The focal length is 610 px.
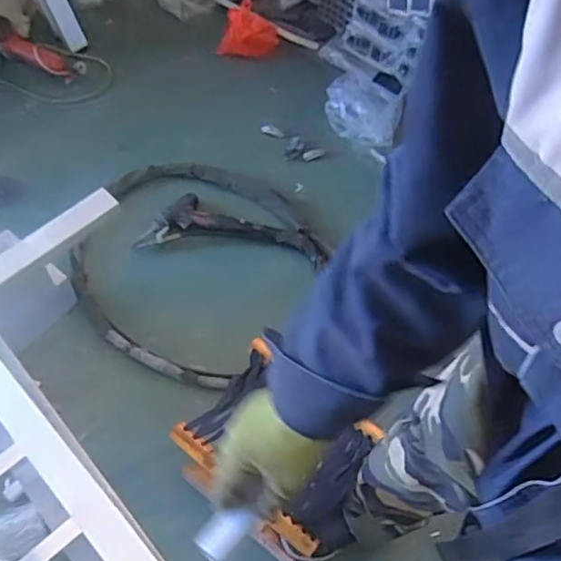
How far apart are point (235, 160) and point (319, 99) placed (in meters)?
0.301

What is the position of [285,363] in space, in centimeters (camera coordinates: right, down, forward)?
(0.4, 7.3, 53.0)

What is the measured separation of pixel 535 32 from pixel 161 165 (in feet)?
4.680

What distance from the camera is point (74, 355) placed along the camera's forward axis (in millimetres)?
1392

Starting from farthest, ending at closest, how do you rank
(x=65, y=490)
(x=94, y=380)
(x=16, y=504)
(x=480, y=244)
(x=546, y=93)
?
(x=94, y=380), (x=16, y=504), (x=65, y=490), (x=480, y=244), (x=546, y=93)

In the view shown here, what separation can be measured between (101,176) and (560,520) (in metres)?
1.412

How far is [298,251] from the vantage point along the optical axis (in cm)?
152.9

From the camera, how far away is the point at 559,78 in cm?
26.2

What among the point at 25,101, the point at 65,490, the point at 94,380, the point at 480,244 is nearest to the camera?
the point at 480,244

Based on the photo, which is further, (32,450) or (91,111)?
(91,111)

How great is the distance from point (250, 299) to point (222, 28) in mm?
948

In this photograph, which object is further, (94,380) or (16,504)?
(94,380)

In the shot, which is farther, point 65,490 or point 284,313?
point 284,313

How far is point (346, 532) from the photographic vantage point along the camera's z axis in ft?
3.744

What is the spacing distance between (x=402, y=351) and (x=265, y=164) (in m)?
1.226

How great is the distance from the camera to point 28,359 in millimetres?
1397

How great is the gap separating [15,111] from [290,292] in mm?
929

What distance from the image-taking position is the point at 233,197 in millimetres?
1596

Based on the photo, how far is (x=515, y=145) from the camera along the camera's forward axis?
0.920 feet

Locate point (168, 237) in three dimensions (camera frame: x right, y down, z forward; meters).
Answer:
(-0.281, -0.106, 1.507)

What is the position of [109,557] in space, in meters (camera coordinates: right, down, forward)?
(-0.210, 0.342, 0.717)

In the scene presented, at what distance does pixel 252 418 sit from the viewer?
0.568 m

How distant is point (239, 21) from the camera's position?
6.069 ft
